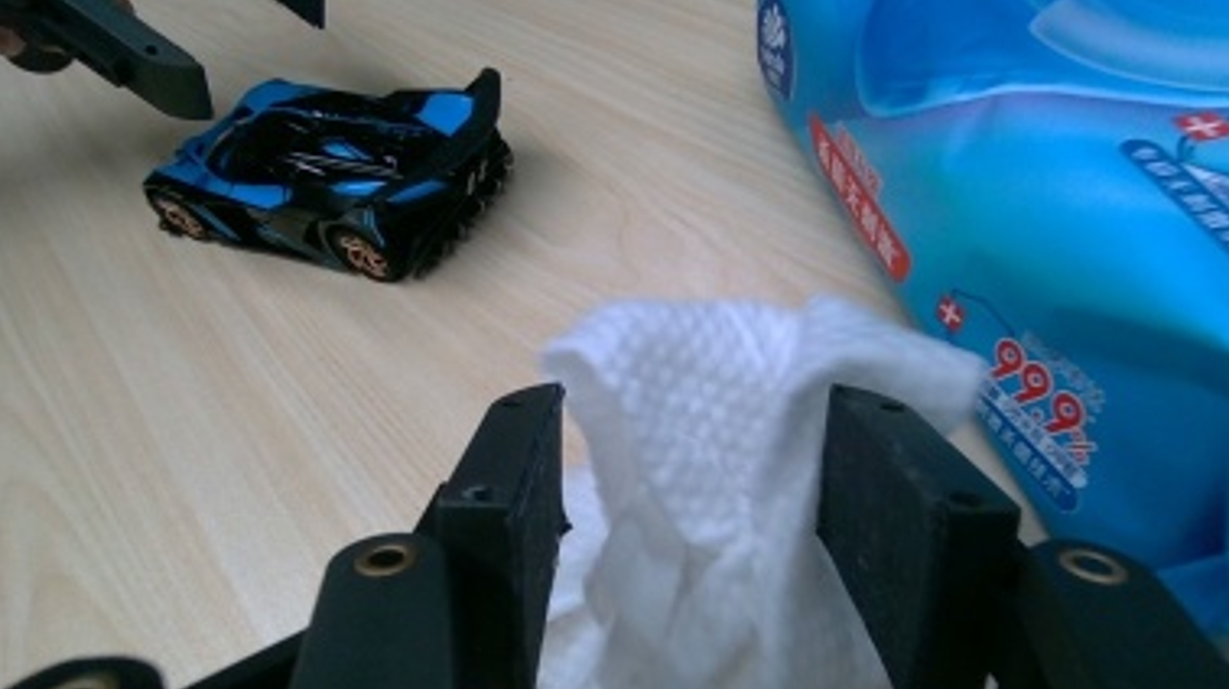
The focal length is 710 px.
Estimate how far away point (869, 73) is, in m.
0.152
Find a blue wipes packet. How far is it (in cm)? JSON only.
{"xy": [1058, 144], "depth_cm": 11.4}
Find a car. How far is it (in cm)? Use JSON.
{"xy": [343, 180], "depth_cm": 21.4}
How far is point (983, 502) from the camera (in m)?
0.069
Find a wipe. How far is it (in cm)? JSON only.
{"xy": [707, 651], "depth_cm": 9.9}
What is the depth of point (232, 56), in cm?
35.7
